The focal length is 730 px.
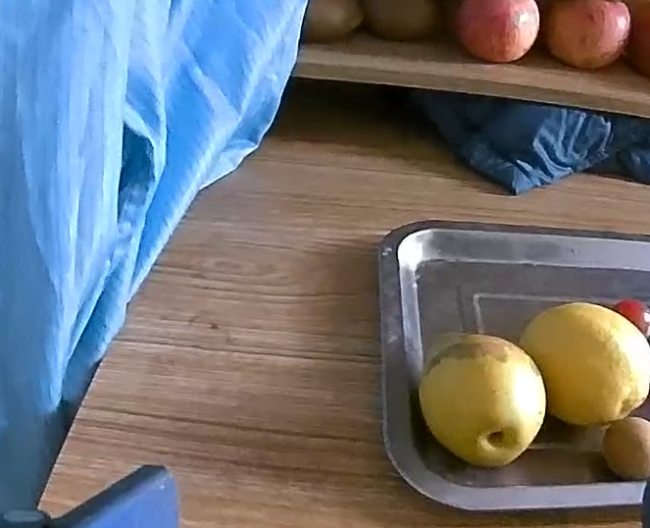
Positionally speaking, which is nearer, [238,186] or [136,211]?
[136,211]

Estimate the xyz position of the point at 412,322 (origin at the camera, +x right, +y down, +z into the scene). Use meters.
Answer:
(0.044, 0.030, 0.367)

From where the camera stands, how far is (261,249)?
424 mm

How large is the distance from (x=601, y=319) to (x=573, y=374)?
29 millimetres

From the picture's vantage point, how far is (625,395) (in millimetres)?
287

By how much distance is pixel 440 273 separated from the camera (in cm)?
40.8

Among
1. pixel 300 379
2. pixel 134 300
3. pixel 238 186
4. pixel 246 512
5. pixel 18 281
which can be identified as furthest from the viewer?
pixel 238 186

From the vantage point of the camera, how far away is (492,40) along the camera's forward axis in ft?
1.60

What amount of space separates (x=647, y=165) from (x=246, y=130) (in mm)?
297

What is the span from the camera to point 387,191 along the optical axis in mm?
483

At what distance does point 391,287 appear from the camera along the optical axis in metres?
0.37

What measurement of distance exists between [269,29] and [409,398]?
25.7 centimetres

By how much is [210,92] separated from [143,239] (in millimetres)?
101

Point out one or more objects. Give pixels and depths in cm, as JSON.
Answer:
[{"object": "lemon", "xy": [588, 364], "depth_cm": 28.8}, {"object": "light blue cloth", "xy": [52, 9], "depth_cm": 28.8}, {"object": "yellow pear", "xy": [483, 413], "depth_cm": 26.8}, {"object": "steel tray", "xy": [405, 293], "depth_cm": 37.8}]

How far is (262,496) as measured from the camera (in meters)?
0.28

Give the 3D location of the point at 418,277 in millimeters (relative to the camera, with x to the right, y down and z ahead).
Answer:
(52, 7, 403)

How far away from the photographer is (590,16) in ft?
1.59

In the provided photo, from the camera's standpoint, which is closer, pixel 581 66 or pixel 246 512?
pixel 246 512
